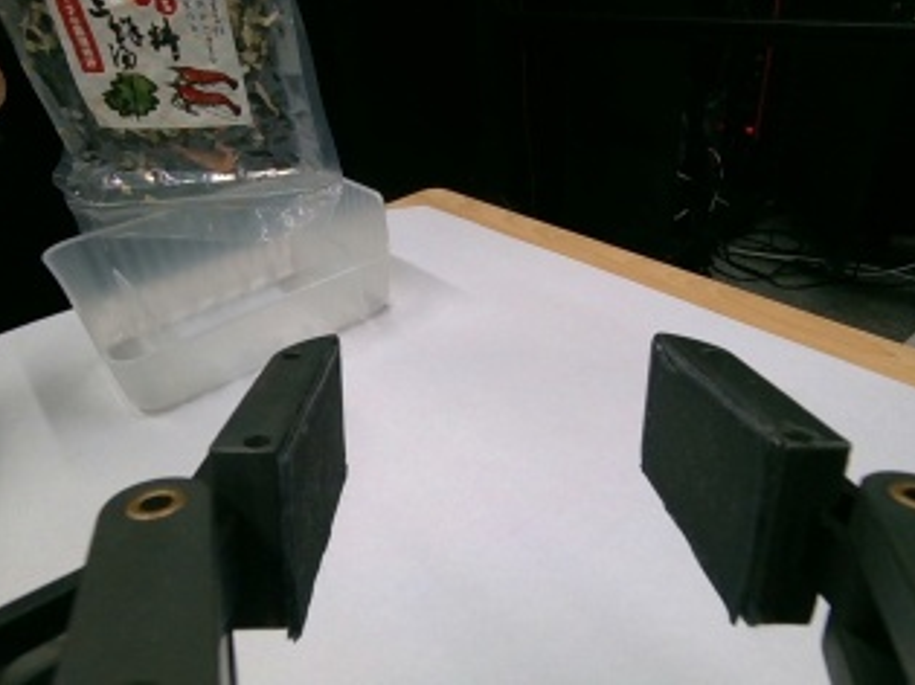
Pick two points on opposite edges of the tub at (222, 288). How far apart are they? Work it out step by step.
True size ≈ 23.7 cm
Edge pixels: (90, 336), (384, 219)
Size in the image = √((384 - 90)² + (336 - 219)²) = 316 px
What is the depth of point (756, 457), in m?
0.07
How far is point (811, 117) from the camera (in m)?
1.69
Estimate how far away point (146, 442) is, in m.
0.41
